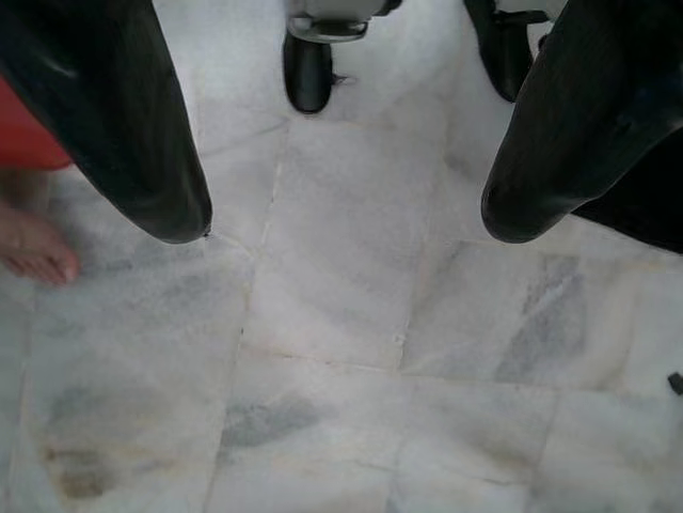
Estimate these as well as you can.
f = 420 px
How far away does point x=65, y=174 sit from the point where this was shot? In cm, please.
62.1

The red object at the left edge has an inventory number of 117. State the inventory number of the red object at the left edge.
The red object's inventory number is 117.

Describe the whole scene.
The camera looks down at a pale tiled floor, with two dark gripper fingers reaching in from the upper corners. A bare foot and part of a red object are at the left edge, and rounded black objects are at the top. A small dark item lies near the right edge.

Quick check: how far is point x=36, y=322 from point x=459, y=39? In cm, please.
76.8

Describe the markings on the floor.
The pale floor has cloudy grey streaks and a few brownish stains.

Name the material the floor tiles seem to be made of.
Marble or similar stone

